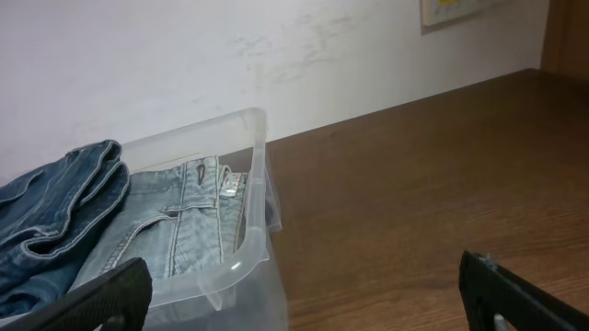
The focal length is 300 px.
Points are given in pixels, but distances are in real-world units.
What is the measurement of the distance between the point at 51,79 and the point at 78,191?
384 mm

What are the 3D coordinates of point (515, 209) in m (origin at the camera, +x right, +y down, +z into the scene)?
(0.239, 0.048, 0.315)

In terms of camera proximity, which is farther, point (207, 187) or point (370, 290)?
point (207, 187)

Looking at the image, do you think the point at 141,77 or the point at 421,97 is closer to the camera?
the point at 141,77

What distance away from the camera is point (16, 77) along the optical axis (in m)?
0.523

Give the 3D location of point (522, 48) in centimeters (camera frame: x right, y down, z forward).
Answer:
(46.4, -23.4, 59.5)

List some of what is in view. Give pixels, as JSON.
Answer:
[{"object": "wall plate", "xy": [456, 9]}]

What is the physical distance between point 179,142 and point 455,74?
0.548 m

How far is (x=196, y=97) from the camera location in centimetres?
57.2

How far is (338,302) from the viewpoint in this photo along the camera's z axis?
274mm

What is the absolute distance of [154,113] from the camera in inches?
22.75

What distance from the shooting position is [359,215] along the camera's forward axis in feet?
1.205

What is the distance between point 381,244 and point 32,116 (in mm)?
653

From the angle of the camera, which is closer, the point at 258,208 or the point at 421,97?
the point at 258,208

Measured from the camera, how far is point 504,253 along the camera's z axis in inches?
10.80

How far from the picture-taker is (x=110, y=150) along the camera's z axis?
34.8cm

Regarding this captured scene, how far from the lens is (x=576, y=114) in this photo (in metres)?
0.438

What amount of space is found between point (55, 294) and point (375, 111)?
57.5 cm
